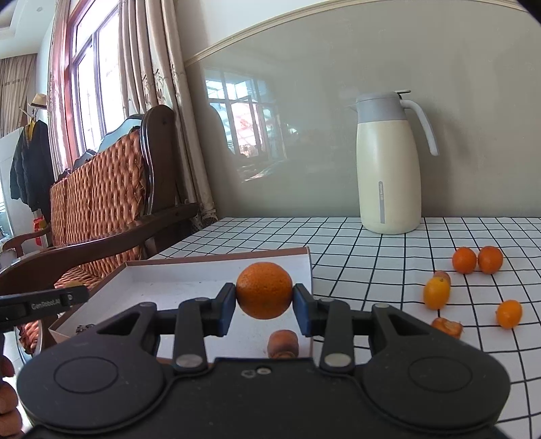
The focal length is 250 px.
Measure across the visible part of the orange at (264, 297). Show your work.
True span ≈ 3.2 cm
Endpoints: (264, 262), (264, 319)
Span in pixels = 319 − 262 = 57 px
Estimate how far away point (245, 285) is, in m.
0.130
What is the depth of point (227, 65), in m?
0.648
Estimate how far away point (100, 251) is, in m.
0.496
